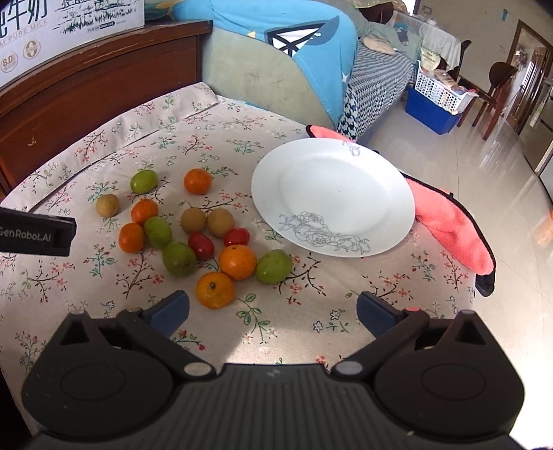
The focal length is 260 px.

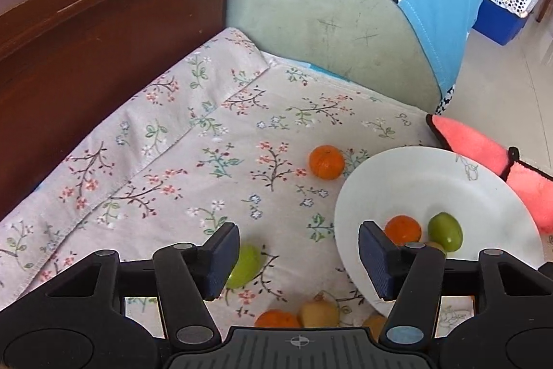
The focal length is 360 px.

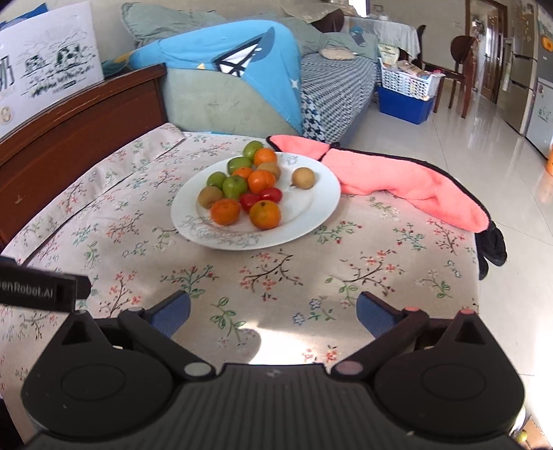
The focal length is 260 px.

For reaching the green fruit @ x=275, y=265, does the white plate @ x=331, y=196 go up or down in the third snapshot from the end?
down
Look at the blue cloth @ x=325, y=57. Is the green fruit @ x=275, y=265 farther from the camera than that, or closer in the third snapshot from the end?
closer
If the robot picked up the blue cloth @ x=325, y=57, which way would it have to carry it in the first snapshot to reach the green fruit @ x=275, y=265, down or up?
down
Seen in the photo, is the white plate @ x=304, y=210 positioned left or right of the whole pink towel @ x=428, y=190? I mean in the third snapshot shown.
left
